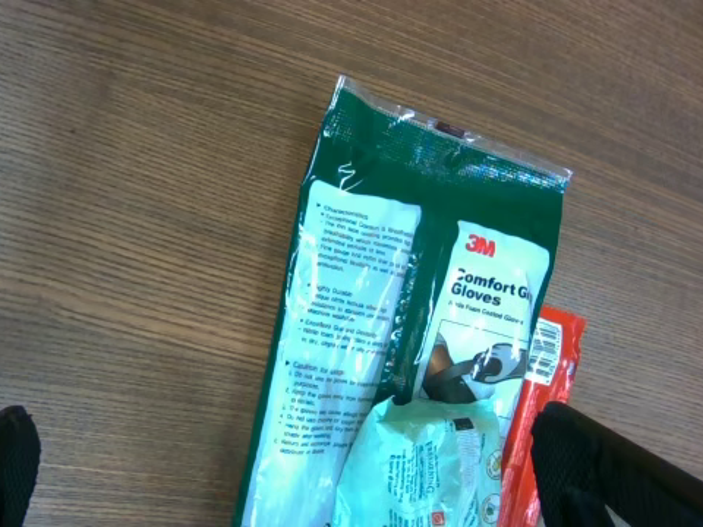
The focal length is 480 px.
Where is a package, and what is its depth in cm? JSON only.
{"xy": [413, 483], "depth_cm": 18.0}
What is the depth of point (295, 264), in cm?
19.9
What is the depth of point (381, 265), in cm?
20.6
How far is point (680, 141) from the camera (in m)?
0.27
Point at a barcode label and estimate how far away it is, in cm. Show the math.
Pixel: (547, 334)
Edges: (539, 382), (550, 323)
Size in the image = sqrt((550 - 539)^2 + (382 - 323)^2) = 60 px
True size ≈ 3.0 cm
Depth = focal length * true size / size in the image = 480 * 3.0 / 60 = 24.0 cm
